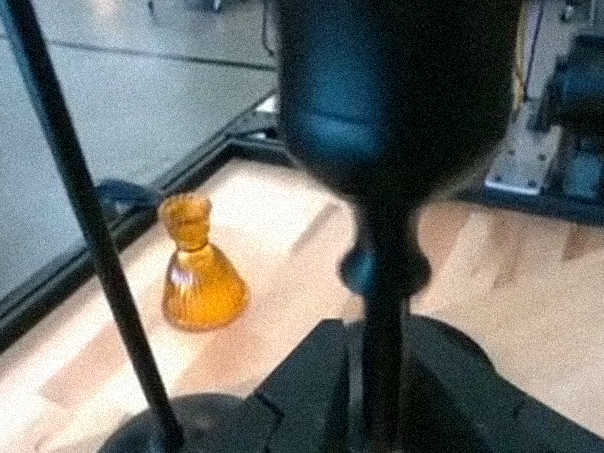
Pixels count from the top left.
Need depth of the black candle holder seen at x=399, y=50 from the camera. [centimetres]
6.7
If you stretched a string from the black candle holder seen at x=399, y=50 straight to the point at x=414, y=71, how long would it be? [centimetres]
0.3
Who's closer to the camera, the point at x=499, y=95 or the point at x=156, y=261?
point at x=499, y=95
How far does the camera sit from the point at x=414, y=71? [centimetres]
6.8
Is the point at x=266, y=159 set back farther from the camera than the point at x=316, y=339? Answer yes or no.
yes
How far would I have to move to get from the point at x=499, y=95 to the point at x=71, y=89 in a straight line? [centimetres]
338.9
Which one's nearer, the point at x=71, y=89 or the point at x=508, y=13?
point at x=508, y=13
